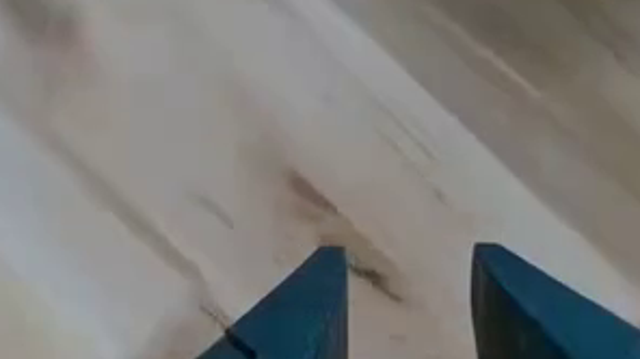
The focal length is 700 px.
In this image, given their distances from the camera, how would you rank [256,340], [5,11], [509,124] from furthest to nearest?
[5,11]
[509,124]
[256,340]

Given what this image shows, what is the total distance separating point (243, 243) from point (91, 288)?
53 millimetres

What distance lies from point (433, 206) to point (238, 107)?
6.7 cm

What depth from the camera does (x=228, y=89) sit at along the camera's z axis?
0.218 metres

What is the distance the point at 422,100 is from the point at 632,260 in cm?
7.8

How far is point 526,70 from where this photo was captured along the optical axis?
0.669ft

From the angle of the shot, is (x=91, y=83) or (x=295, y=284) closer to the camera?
(x=295, y=284)

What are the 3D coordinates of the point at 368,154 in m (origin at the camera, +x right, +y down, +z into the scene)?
(0.015, -0.008, 0.213)

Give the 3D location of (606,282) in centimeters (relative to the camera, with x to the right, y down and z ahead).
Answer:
(8.5, 3.0, 20.6)

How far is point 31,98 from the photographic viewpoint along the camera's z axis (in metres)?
0.229

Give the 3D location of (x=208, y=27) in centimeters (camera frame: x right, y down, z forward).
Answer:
(-3.4, -4.7, 21.8)

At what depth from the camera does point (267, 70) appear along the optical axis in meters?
0.216

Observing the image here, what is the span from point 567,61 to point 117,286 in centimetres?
15.6

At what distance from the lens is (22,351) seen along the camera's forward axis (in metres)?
0.237

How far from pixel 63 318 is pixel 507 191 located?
147 millimetres

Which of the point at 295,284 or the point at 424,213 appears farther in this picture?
the point at 424,213

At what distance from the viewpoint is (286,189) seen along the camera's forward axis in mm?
218

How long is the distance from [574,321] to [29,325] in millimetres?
203

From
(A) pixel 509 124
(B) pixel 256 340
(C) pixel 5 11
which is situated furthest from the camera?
(C) pixel 5 11

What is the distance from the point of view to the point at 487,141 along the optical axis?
207mm

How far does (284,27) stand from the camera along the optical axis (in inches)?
8.42

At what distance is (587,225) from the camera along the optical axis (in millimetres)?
205

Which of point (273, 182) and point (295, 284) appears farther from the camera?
point (273, 182)
